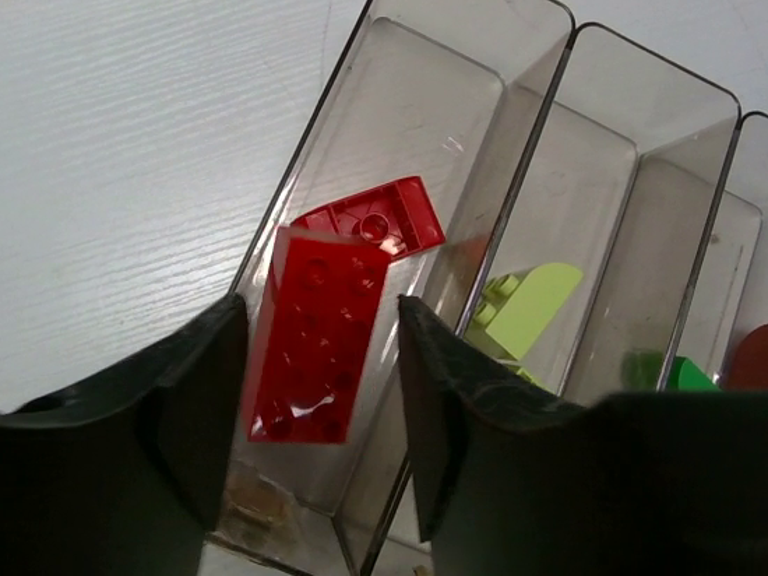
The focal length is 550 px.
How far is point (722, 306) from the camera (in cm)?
27.6
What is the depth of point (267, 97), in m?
0.253
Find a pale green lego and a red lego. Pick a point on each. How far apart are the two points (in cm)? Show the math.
Pale green lego: at (517, 309), depth ≈ 22.3 cm
Red lego: at (326, 278), depth ≈ 16.1 cm
Difference across the image ≈ 7.8 cm
Depth difference = 22.3 - 16.1 = 6.2 cm
Distance = √(difference across the image² + depth difference²) = √(7.8² + 6.2²) = 10.0 cm
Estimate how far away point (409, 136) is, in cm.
26.1
